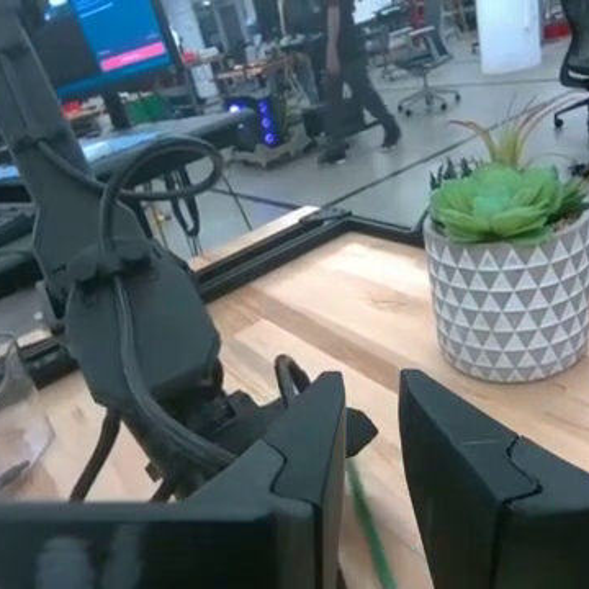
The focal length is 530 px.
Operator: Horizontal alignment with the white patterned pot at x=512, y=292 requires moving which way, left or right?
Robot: right
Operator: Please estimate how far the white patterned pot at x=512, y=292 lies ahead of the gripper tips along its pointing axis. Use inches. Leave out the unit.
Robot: 10.8
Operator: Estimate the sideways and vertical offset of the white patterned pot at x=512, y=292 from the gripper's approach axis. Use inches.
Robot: right by 5.2 / down by 3.2
